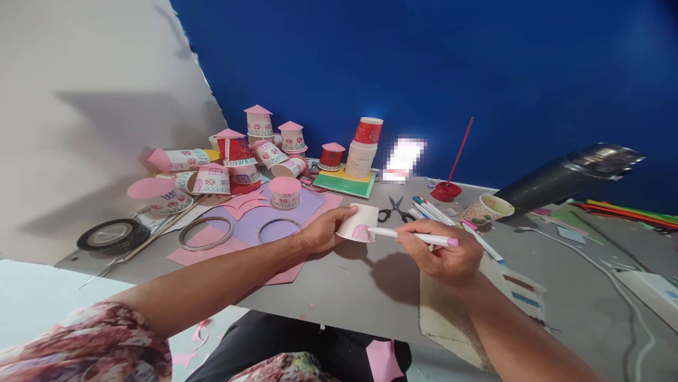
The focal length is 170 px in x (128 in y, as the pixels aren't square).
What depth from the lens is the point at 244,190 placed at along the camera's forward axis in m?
0.411

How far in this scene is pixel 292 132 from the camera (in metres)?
0.431

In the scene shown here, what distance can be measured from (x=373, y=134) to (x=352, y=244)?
0.335 metres

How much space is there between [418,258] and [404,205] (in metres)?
0.267

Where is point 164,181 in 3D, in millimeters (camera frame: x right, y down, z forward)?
(-297, -26, 298)

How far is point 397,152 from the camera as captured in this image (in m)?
0.485

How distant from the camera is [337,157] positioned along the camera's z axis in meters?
0.481

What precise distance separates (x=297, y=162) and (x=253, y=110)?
7.34 inches

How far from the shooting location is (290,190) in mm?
348

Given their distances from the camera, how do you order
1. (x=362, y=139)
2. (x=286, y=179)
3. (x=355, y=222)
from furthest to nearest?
(x=362, y=139) > (x=286, y=179) > (x=355, y=222)

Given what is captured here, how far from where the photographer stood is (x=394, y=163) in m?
0.481

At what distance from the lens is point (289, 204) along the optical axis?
1.240ft

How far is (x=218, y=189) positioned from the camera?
34.5 cm

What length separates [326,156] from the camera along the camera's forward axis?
18.86 inches

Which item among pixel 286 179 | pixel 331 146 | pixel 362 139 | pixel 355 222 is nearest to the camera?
pixel 355 222

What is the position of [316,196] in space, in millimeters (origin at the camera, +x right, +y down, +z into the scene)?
(-40, 11, 416)

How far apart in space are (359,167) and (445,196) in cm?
25.6

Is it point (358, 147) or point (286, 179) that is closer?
point (286, 179)

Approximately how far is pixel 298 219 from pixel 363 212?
0.504 ft

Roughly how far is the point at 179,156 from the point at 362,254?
0.445 meters

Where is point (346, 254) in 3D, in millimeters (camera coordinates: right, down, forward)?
(25, 155, 317)
